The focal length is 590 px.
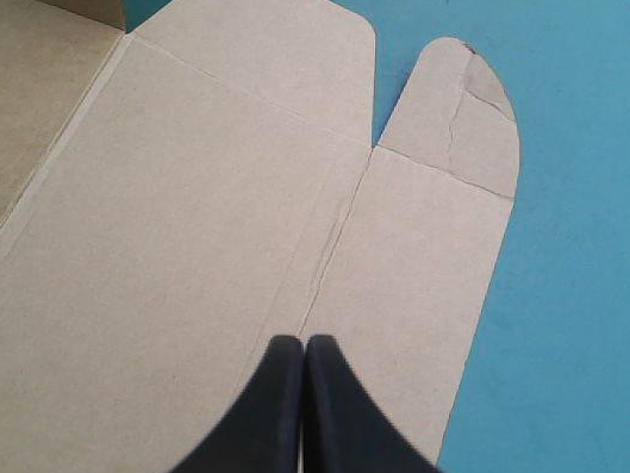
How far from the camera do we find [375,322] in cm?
35.6

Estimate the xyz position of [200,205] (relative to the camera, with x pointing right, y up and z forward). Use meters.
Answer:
(-0.071, 0.019, 0.362)

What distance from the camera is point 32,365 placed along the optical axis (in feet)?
1.047

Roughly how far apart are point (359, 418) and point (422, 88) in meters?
0.358

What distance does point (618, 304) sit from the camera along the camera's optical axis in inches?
15.11

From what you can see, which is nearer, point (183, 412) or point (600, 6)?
point (183, 412)

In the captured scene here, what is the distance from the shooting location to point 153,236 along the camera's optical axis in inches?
13.84

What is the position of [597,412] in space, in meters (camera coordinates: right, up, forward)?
(0.167, -0.104, 0.359)

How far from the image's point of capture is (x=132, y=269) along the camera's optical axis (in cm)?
34.4

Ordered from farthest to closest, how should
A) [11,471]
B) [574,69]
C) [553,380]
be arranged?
[574,69] > [553,380] > [11,471]

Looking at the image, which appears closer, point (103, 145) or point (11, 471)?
point (11, 471)

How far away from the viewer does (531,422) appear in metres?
0.351

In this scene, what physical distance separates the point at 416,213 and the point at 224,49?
17.2cm

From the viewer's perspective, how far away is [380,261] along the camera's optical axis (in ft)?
1.209

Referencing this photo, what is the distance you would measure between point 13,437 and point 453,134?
0.322 metres

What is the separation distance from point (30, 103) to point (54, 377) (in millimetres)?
172

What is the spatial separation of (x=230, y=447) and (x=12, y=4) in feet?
1.332

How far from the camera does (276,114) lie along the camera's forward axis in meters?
0.391

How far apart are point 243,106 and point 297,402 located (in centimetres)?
31.9

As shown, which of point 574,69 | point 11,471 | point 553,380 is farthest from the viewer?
point 574,69

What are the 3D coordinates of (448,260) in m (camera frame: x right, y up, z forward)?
(0.084, -0.015, 0.376)

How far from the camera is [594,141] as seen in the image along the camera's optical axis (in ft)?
1.380

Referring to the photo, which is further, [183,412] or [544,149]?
[544,149]
